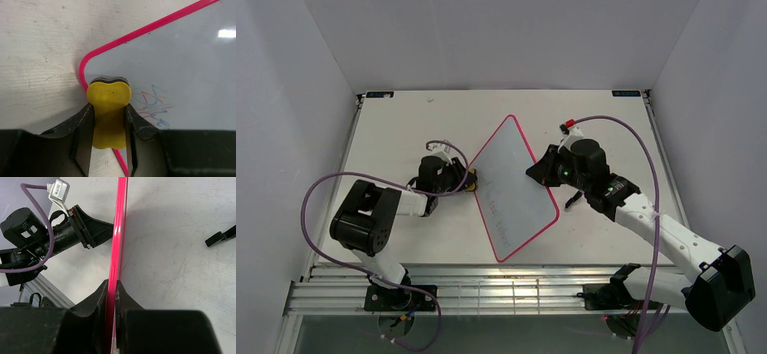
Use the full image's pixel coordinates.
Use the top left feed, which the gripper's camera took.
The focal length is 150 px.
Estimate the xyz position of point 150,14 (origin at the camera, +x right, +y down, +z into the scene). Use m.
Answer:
(0.057, -0.123, 0.233)

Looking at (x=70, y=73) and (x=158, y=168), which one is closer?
(x=158, y=168)

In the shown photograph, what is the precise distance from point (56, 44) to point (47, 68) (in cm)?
2.6

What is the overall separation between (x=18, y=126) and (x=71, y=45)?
3.64 inches

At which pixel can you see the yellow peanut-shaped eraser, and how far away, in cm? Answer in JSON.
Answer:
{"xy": [109, 96], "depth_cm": 12.8}

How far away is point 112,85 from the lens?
0.411 feet

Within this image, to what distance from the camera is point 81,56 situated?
0.524ft

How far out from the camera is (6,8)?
0.122 meters

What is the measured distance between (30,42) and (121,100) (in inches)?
3.87

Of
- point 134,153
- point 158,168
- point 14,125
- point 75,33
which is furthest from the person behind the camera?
point 75,33

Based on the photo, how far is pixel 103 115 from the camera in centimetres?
13.3

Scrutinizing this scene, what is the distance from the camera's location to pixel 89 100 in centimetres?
12.9

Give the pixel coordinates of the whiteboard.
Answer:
[177, 62]

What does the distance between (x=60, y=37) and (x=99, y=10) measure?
6.5 centimetres

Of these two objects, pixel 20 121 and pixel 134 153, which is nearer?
pixel 134 153

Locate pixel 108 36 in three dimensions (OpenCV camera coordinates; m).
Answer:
(-0.008, -0.068, 0.183)

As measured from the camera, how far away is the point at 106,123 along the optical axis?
0.446 ft

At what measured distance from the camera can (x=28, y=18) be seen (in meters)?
0.131

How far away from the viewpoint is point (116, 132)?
0.139 meters
